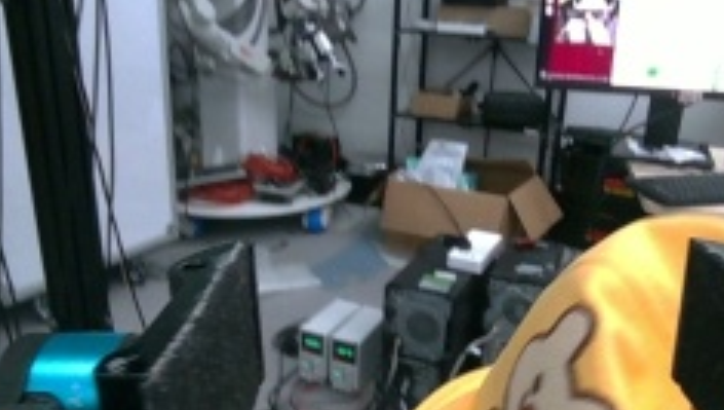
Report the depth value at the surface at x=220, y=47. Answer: It's roughly 263.4 cm from the lens.
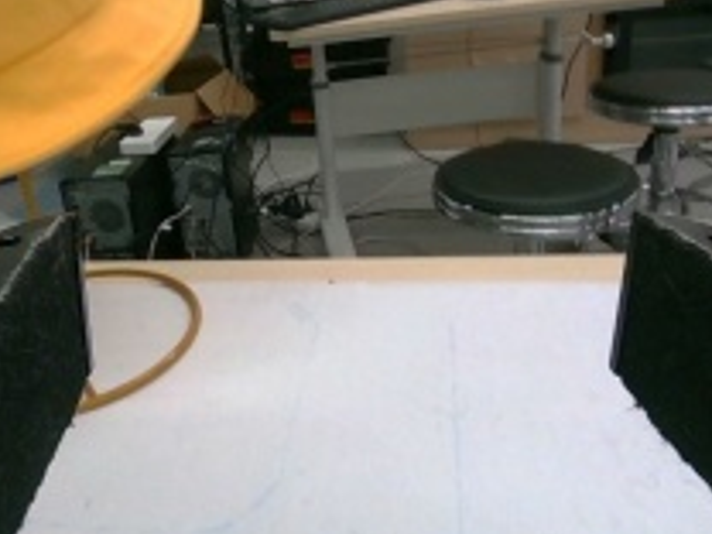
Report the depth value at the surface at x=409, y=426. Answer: It's roughly 33.2 cm from the lens.
